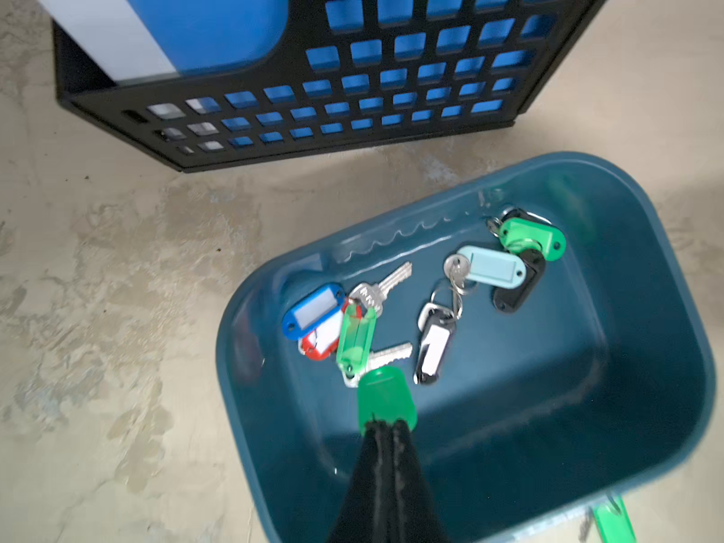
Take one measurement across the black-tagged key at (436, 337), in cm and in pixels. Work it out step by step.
Physical span ≈ 4.9 cm
Edge pixels: (421, 383), (445, 313)
Span in pixels = √((445 - 421)² + (383 - 313)²) = 74 px
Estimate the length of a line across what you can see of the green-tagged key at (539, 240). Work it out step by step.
Physical span ≈ 4.9 cm
Edge pixels: (497, 232), (565, 246)
Span in pixels = √((565 - 497)² + (246 - 232)²) = 69 px
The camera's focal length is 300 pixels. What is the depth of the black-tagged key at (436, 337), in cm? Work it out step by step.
Distance = focal length × physical span / span in pixels = 300 × 4.9 / 74 = 19.9 cm
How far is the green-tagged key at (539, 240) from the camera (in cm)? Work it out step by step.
Distance = focal length × physical span / span in pixels = 300 × 4.9 / 69 = 21.3 cm
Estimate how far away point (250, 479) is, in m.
0.150
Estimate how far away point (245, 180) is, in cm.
22.5
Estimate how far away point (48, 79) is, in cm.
23.1
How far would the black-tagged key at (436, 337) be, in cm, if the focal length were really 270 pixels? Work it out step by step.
Distance = focal length × physical span / span in pixels = 270 × 4.9 / 74 = 17.9 cm
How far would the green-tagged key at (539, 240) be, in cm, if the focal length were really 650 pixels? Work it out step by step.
Distance = focal length × physical span / span in pixels = 650 × 4.9 / 69 = 46.2 cm
